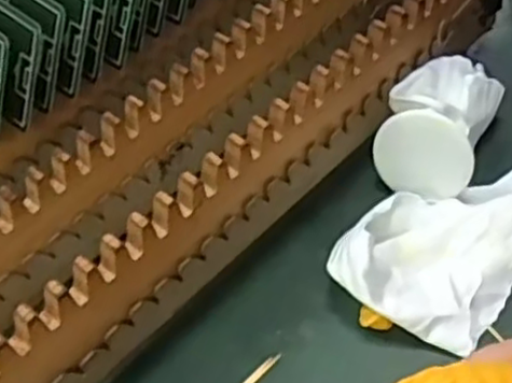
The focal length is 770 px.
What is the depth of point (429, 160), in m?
0.394
